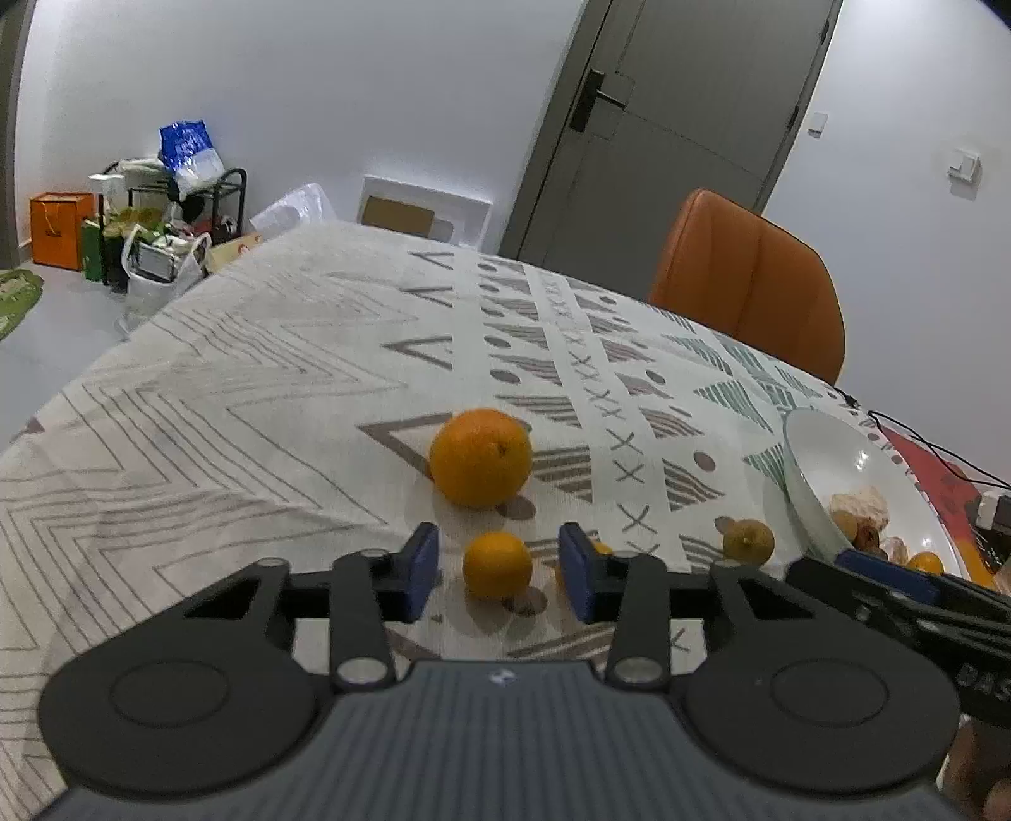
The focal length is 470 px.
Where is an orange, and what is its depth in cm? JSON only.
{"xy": [479, 454], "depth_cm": 18.4}
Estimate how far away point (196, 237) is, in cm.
123.0
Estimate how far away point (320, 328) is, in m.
0.27
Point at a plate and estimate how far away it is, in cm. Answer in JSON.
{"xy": [826, 457], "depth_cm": 31.8}
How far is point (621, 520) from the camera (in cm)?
22.3
